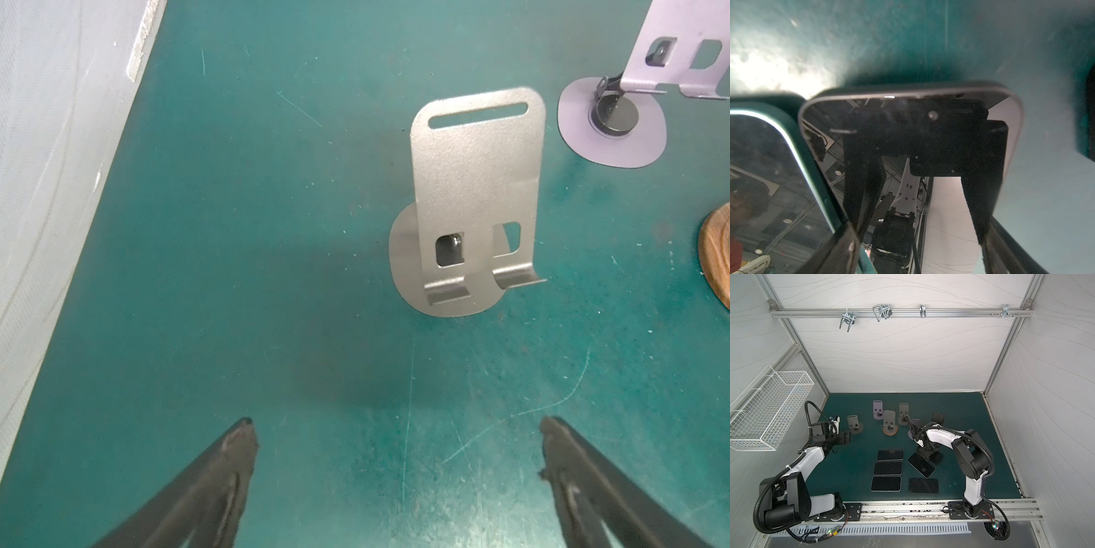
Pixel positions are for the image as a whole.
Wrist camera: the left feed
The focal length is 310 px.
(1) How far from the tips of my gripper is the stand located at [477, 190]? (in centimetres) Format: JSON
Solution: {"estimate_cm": 10.0}
